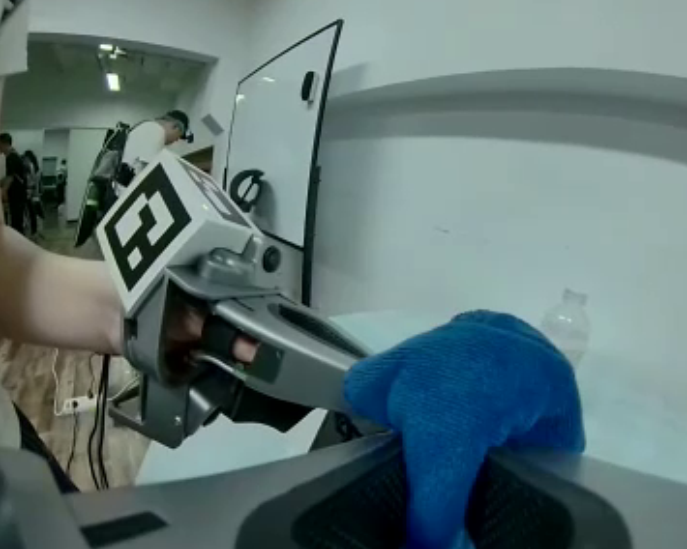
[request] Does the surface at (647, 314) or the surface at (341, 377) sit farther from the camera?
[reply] The surface at (647, 314) sits farther back.
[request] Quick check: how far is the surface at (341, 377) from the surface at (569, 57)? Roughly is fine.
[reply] approx 34 inches
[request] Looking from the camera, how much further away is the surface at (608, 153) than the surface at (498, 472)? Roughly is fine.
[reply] 18 inches behind.
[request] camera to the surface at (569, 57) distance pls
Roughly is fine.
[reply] 19 inches.
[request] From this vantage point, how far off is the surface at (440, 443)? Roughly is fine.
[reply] Roughly 3 inches.
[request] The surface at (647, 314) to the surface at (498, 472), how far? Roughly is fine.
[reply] My estimate is 32 inches.
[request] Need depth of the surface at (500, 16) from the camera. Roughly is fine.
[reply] About 24 inches.
